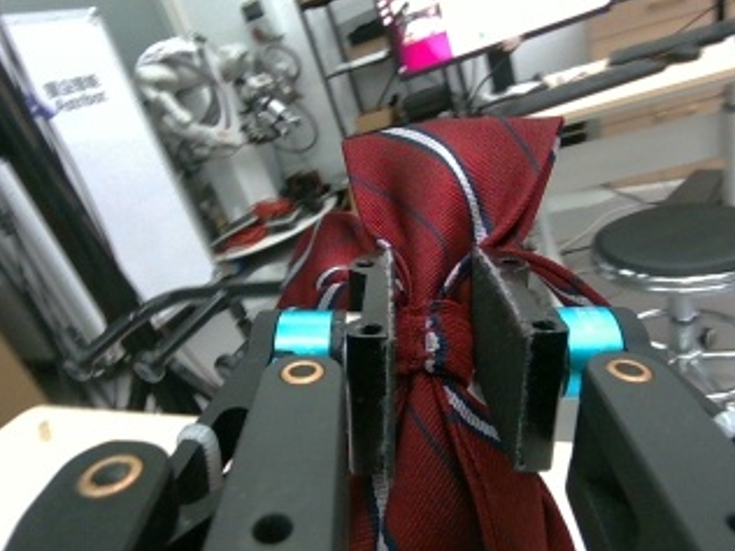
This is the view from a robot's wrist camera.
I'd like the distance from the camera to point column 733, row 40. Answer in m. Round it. It's 1.23 metres away.
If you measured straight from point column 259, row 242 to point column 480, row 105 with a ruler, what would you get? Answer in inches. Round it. Around 63 inches, point to point.
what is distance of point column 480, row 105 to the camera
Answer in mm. Looks like 1495 millimetres.
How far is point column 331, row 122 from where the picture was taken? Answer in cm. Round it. Roughly 312 centimetres.
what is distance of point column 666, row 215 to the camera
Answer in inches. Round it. It's about 40 inches away.
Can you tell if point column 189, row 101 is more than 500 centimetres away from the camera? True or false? false
